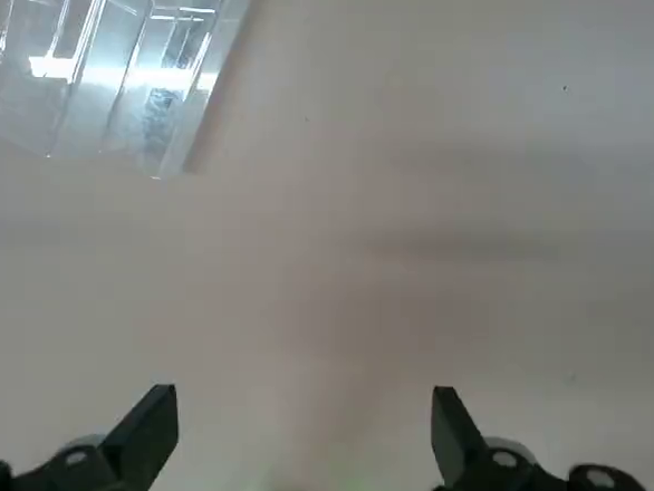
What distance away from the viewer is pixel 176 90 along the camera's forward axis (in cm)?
50.3

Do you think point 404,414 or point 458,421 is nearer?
point 458,421

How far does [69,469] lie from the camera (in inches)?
3.63

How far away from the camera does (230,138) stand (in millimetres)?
518

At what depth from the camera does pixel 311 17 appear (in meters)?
0.48

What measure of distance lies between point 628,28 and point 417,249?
13.27 inches

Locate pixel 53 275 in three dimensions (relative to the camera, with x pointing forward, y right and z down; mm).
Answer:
(567, -361, 39)

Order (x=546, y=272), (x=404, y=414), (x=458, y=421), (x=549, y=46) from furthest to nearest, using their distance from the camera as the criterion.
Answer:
(x=404, y=414), (x=546, y=272), (x=549, y=46), (x=458, y=421)

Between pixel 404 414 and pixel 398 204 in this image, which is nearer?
pixel 398 204

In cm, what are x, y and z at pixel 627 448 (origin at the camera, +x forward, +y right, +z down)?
(61.9, 43.9, 29.6)

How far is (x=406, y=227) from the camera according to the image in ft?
1.78

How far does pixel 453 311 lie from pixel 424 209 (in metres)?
0.14

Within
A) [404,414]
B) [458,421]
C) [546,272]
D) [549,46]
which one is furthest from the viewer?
[404,414]

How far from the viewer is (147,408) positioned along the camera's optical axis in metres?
0.12

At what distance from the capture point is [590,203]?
530 mm

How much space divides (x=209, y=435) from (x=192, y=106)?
457 millimetres

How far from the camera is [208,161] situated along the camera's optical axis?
0.53 metres

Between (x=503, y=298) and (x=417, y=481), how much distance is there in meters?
0.31

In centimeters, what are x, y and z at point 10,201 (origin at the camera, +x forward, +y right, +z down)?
(54.1, -39.6, -5.5)

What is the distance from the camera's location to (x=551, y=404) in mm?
603

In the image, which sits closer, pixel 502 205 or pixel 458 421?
pixel 458 421

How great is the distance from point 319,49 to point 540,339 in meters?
0.47

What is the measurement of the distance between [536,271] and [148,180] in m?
0.50
